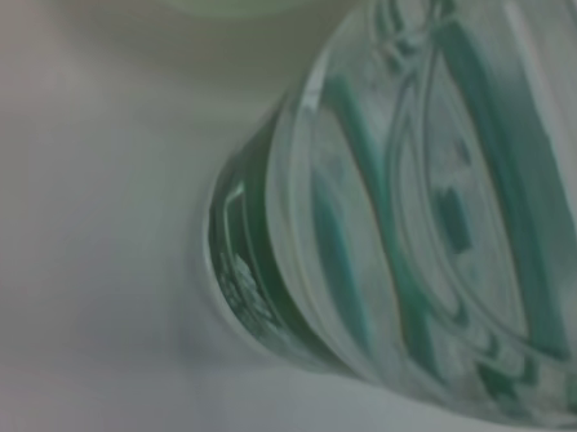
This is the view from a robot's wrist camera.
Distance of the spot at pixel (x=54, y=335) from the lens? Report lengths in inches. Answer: 7.0
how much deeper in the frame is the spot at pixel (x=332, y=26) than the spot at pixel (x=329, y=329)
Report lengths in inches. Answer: 4.0
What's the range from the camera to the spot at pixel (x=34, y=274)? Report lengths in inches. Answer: 7.0
